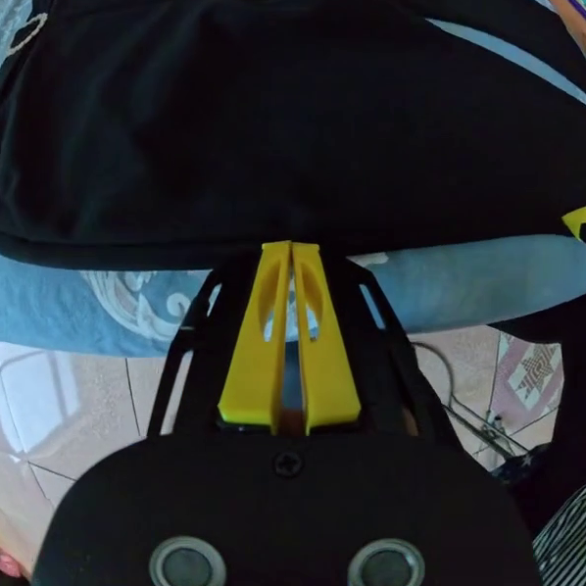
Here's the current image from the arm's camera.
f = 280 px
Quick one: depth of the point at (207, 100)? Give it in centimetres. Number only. 18.0
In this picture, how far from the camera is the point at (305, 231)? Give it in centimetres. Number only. 20.5
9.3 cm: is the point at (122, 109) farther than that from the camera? yes
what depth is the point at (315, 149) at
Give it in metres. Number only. 0.199
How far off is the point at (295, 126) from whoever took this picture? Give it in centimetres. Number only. 19.4
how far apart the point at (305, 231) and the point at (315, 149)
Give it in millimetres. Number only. 68
